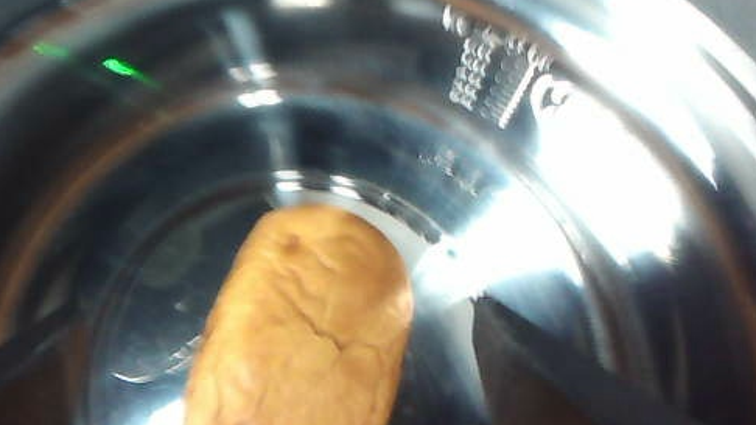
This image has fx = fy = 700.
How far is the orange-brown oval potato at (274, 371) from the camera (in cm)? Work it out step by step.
Actual size ~ 4.8 cm
Edge pixels: (196, 356), (394, 396)
Apparent size = sqrt((394 - 196)**2 + (396 - 356)**2) = 202 px
Distance = focal length * actual size / apparent size = 700 * 4.8 / 202 = 16.6 cm
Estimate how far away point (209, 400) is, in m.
0.164
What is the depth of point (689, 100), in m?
0.140
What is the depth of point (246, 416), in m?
0.161
